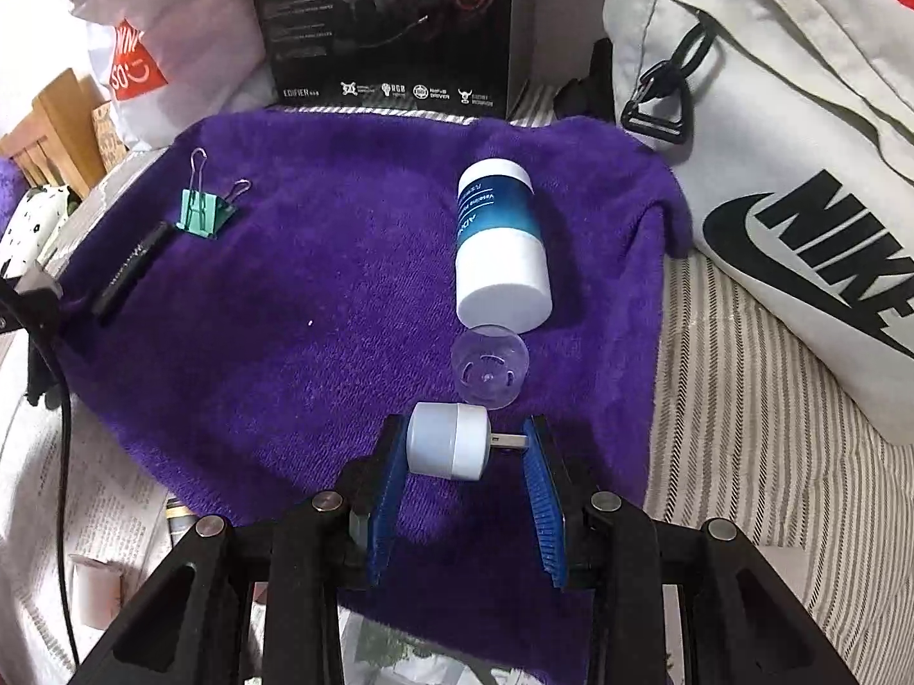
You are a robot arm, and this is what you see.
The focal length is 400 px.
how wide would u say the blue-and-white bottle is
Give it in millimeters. Approx. 34 millimeters.
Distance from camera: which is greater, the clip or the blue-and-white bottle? The clip.
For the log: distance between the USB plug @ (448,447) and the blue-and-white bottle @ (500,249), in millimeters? Approx. 72 millimeters.
